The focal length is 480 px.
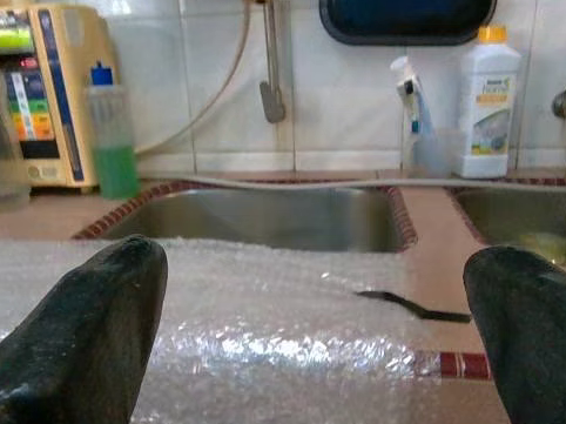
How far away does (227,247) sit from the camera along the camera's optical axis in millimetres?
470

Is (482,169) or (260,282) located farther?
(482,169)

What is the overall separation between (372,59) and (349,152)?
161mm

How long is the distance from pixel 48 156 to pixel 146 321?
0.744 meters

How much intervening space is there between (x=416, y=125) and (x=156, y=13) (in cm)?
48.6

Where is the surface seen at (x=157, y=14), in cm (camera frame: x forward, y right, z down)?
(82.9, -21.9, -34.5)

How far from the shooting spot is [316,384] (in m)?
0.320

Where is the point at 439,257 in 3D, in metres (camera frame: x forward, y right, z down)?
(0.486, 0.161, 0.047)

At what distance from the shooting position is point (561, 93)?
2.529 feet

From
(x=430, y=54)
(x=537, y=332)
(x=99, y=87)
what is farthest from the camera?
(x=430, y=54)

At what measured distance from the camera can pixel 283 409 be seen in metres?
0.322

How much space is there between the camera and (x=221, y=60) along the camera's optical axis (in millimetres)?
835

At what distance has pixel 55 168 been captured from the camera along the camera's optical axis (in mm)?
741

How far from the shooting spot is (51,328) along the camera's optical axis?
63 mm

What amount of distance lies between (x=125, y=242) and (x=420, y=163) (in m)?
0.691

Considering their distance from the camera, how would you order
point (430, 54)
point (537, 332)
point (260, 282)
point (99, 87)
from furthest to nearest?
point (430, 54), point (99, 87), point (260, 282), point (537, 332)

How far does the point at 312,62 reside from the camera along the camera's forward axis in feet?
2.681

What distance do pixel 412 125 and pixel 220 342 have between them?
516 mm

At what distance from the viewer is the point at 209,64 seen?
84.0 centimetres

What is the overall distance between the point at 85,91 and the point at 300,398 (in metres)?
0.576

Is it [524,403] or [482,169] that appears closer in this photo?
[524,403]

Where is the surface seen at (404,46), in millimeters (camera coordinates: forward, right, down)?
(792, 201, -274)

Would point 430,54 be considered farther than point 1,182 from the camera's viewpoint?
Yes
